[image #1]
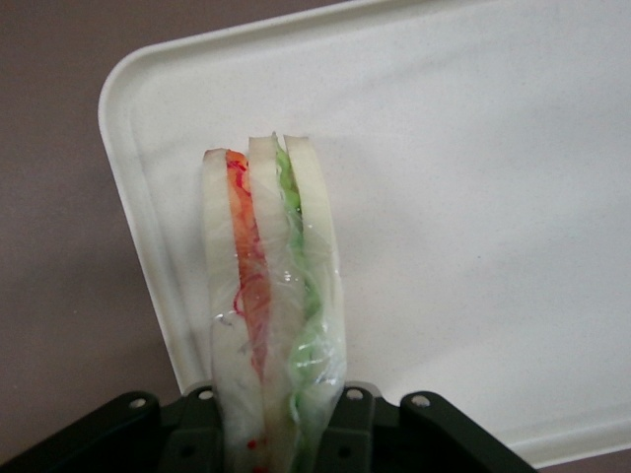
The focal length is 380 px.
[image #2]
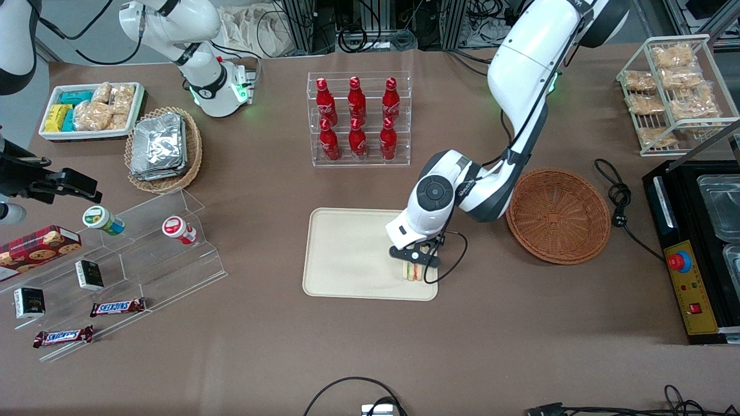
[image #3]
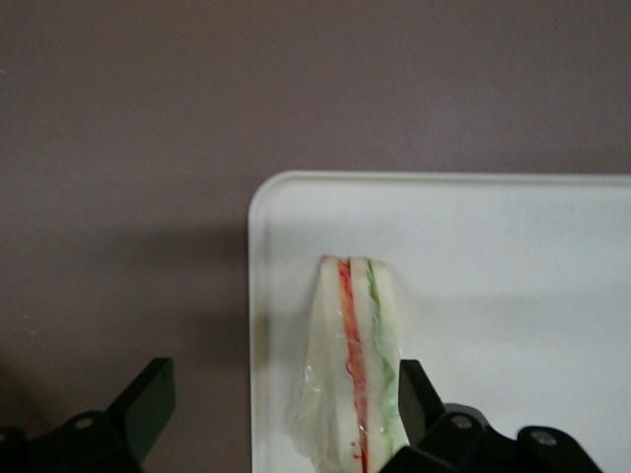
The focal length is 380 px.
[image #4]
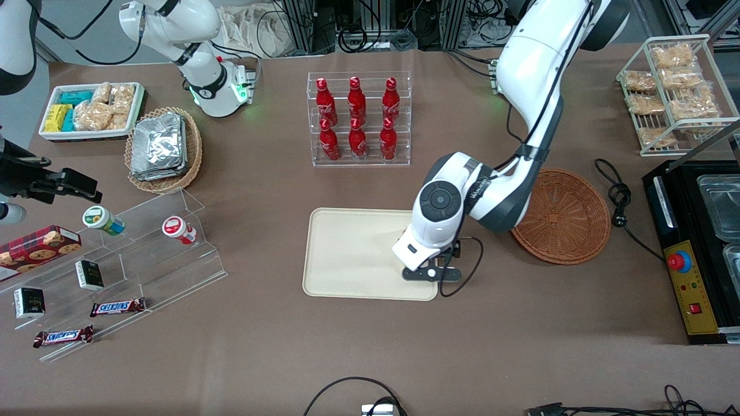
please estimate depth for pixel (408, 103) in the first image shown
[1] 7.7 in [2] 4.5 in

1

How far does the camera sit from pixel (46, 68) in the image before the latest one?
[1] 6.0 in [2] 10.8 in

2

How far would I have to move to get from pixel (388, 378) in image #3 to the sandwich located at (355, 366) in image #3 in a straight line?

0.9 in.

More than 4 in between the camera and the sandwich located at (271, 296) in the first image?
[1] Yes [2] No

1

